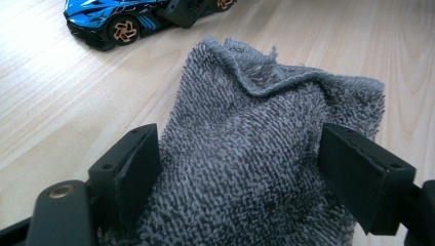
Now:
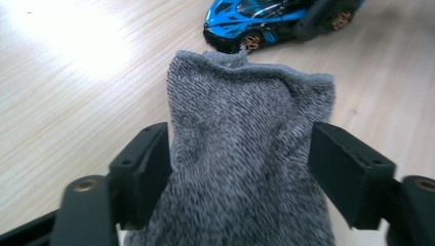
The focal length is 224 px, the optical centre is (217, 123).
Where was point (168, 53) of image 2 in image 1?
hidden
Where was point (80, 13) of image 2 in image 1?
out of view
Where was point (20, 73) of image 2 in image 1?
out of view
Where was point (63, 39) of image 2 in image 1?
out of view
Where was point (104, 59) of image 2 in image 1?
[28, 28]
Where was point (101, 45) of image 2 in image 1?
[24, 13]
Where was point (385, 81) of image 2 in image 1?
[330, 38]
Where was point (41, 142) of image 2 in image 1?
out of view
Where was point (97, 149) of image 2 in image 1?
[20, 122]
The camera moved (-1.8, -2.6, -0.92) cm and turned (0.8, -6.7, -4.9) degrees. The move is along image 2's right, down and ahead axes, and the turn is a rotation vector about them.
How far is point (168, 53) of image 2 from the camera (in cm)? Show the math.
Same point in image 1: hidden, so can't triangulate
Depth: about 20.3 cm
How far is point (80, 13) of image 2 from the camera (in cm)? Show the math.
Same point in image 1: out of view, so can't triangulate
Depth: about 23.2 cm
